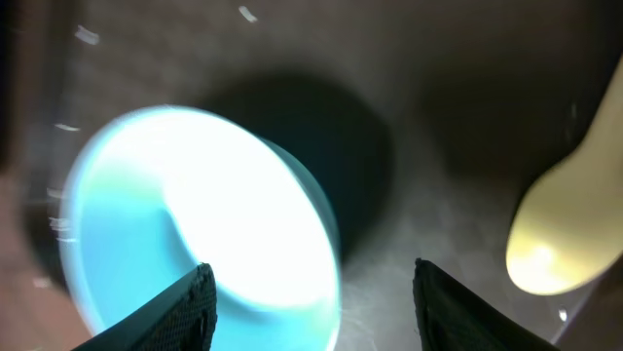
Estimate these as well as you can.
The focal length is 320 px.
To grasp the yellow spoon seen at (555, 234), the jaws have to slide right.
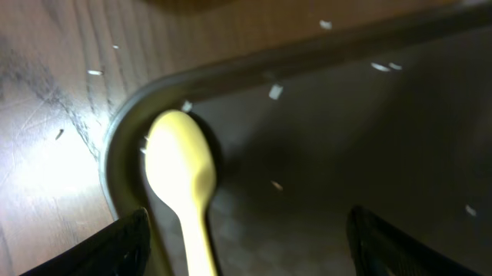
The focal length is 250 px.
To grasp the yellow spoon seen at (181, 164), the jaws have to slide left.
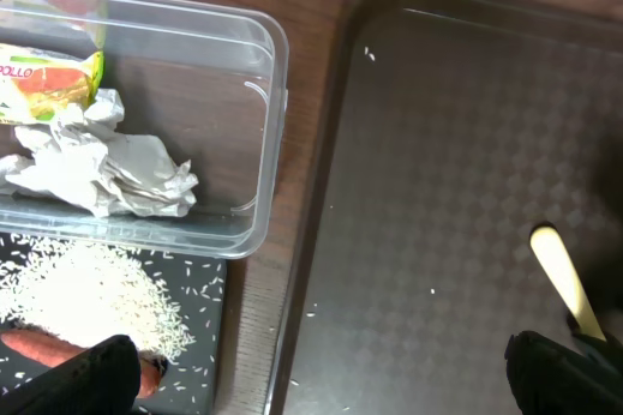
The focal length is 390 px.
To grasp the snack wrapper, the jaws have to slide left.
